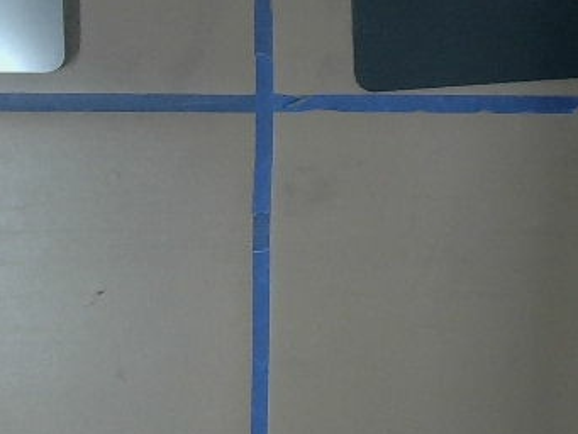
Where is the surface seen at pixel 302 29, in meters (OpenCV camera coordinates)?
(0.007, -0.102, 0.424)

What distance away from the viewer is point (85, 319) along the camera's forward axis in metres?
0.457

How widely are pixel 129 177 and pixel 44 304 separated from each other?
0.299 feet

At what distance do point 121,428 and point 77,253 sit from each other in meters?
0.112

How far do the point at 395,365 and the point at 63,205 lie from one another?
0.710ft

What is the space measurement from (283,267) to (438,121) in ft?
0.396

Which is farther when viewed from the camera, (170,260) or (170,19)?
(170,260)

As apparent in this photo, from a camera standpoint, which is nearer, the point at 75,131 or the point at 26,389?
the point at 75,131

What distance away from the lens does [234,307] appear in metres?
0.460

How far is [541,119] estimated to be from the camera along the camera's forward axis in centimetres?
44.2

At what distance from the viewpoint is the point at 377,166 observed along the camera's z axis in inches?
17.47

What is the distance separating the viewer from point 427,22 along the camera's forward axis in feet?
1.394

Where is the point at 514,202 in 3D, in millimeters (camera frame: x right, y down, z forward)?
(130, -8, 453)

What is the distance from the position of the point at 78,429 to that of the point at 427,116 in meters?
0.278

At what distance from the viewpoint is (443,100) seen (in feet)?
1.429

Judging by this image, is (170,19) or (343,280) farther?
(343,280)

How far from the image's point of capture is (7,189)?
1.434ft

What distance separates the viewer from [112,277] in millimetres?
452

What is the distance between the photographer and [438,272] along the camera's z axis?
1.511 ft

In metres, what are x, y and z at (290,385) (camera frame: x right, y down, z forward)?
(0.001, 0.102, 0.473)

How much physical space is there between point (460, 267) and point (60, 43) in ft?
0.844
